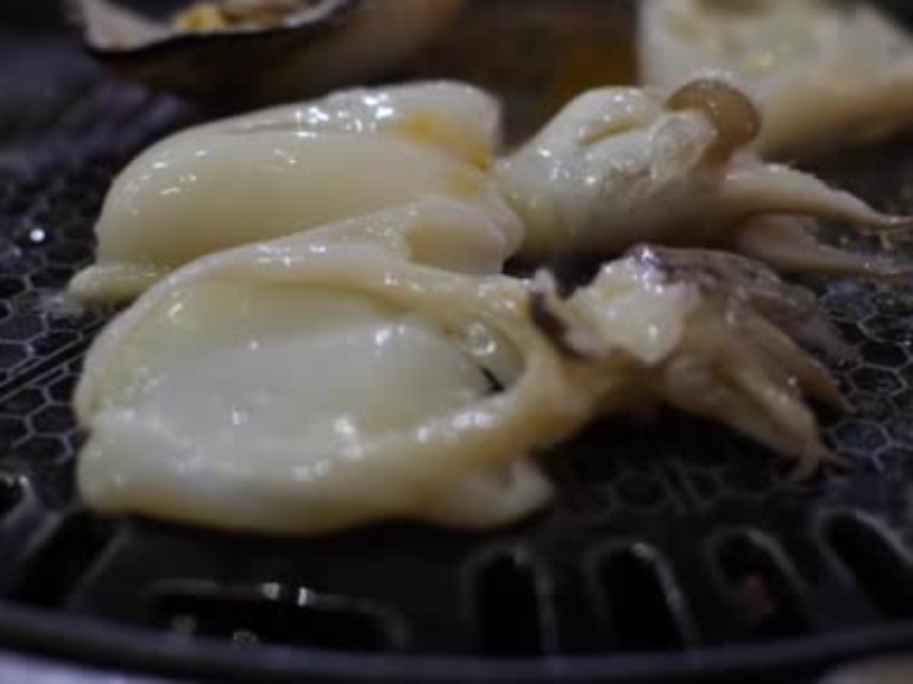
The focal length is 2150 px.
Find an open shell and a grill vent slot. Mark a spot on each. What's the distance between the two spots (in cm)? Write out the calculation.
Open shell: at (284, 27), depth ≈ 43.1 cm
Grill vent slot: at (272, 616), depth ≈ 31.8 cm
Difference in the image plane ≈ 10.1 cm
Depth difference = 43.1 - 31.8 = 11.3 cm
Distance = √(difference in the image plane² + depth difference²) = √(10.1² + 11.3²) = 15.2 cm
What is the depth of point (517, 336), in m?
0.336
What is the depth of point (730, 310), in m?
0.340
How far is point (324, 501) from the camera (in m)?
0.318
